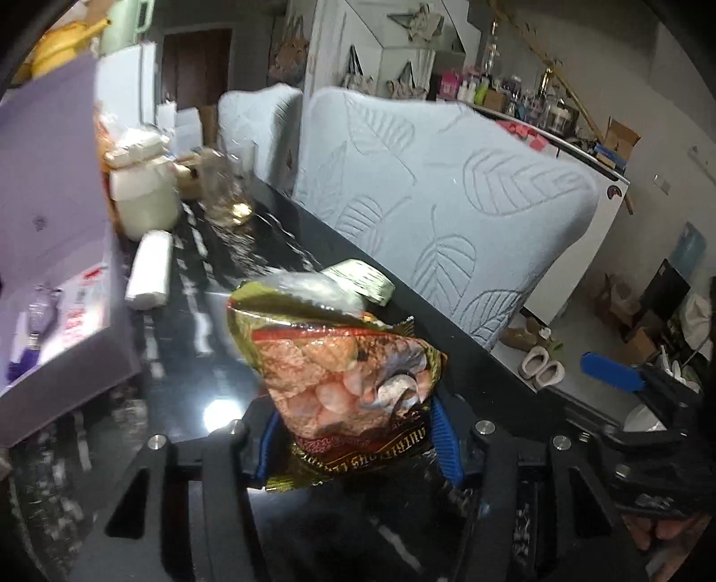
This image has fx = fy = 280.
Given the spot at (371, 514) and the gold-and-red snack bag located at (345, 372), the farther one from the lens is the spot at (371, 514).
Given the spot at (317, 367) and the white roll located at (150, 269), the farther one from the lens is the white roll located at (150, 269).
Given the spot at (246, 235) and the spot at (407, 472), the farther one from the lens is the spot at (246, 235).
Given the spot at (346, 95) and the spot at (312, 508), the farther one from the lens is the spot at (346, 95).
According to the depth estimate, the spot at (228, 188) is 0.32 meters from the camera.
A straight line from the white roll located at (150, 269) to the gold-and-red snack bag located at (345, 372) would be 0.29 meters long.
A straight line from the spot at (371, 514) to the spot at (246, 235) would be 0.34 meters long.
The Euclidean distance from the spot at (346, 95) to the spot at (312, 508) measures 0.52 meters.
